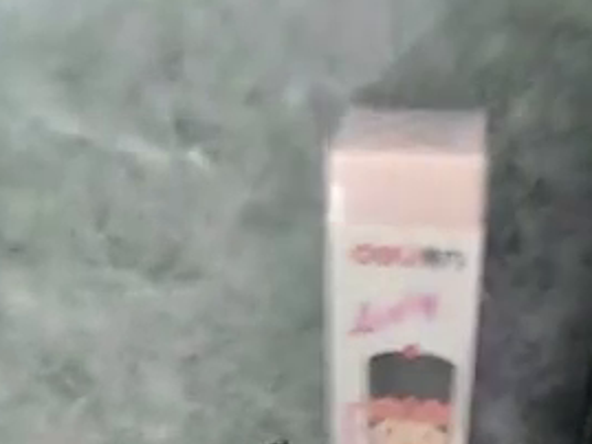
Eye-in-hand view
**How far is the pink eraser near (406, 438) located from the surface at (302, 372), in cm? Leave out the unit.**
2.2

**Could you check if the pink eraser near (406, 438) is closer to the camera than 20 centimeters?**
Yes

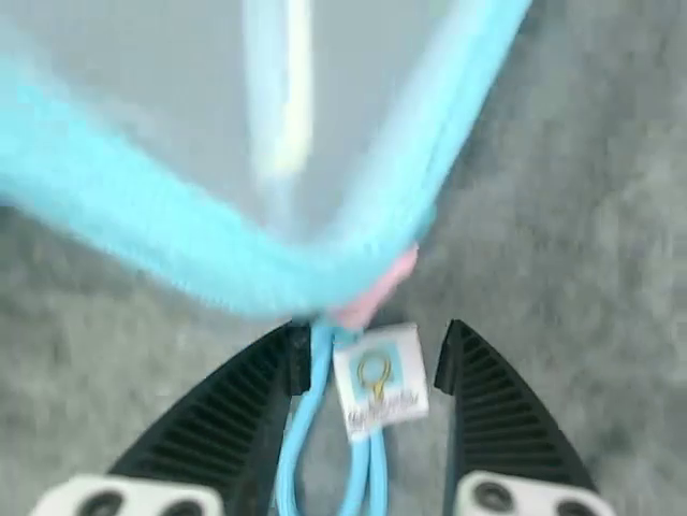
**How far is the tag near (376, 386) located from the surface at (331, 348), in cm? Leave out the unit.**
2.0

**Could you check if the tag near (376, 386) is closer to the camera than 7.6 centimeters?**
No

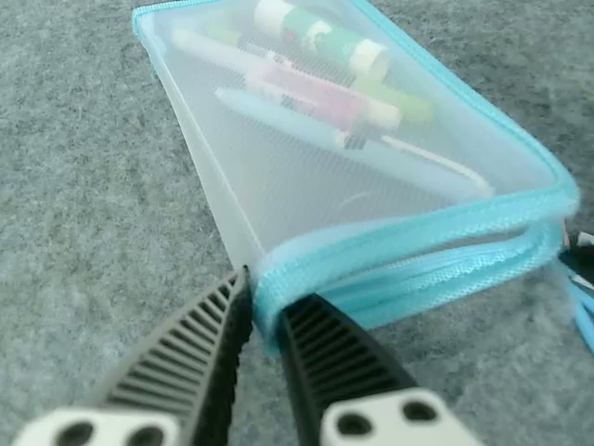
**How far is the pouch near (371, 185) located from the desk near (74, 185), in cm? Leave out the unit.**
16.6

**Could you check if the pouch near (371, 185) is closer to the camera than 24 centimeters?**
Yes

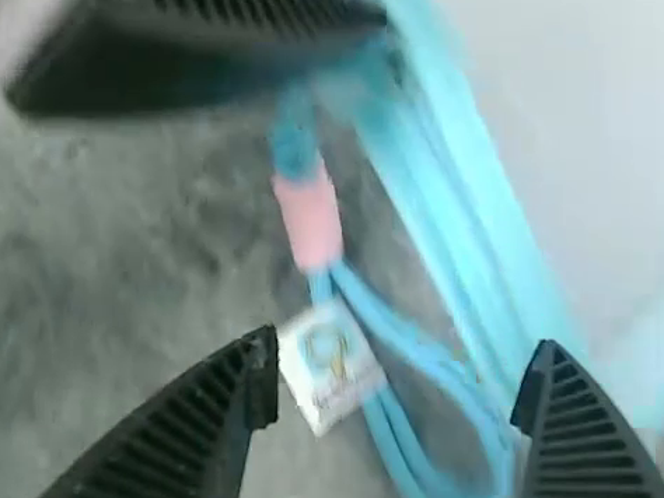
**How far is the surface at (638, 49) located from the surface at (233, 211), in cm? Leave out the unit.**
16.5

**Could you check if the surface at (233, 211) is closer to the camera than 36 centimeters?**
Yes

